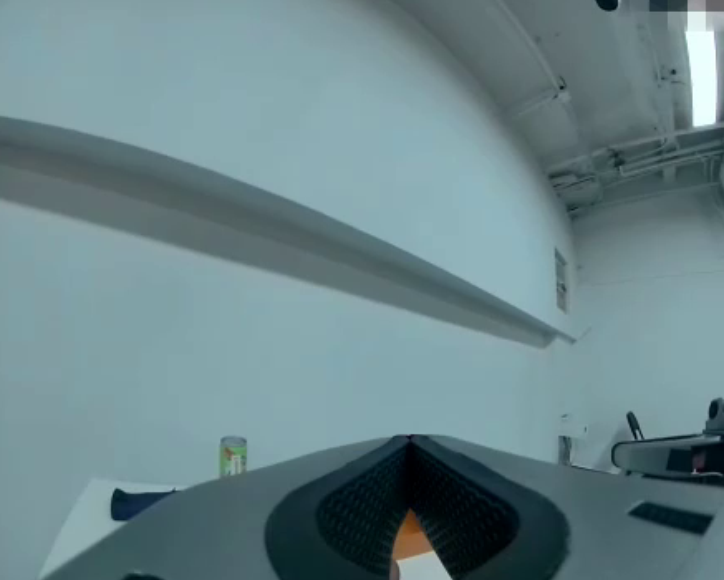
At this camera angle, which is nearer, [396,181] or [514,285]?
[396,181]

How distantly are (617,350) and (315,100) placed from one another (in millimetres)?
2967

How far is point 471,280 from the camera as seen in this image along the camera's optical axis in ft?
3.291

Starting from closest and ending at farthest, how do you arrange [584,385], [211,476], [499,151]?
[211,476]
[499,151]
[584,385]

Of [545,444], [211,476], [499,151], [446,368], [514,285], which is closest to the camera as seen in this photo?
[211,476]

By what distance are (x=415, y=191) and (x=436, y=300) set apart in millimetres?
493

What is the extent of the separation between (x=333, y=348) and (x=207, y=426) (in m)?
0.434

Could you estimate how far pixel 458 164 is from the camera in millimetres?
1084

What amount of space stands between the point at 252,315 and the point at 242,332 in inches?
2.11

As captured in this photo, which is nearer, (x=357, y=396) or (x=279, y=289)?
(x=279, y=289)

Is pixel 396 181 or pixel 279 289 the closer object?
pixel 279 289

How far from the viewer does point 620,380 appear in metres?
1.493

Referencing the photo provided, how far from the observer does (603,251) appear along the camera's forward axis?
1945 millimetres

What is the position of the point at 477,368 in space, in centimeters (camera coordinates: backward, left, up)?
(-120.9, -61.9, -42.5)

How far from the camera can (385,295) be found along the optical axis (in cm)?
95.4

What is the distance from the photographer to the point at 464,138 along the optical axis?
1161 mm

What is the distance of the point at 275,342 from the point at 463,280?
0.755 metres

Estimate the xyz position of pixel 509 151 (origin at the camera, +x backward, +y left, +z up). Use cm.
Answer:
(-148.8, -100.6, 102.3)

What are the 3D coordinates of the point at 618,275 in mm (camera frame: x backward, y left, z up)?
(-1758, -2583, 214)

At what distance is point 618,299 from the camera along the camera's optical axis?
1.710m

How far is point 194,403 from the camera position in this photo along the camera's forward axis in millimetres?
576

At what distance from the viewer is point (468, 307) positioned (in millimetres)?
1229

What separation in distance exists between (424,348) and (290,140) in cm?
89.9
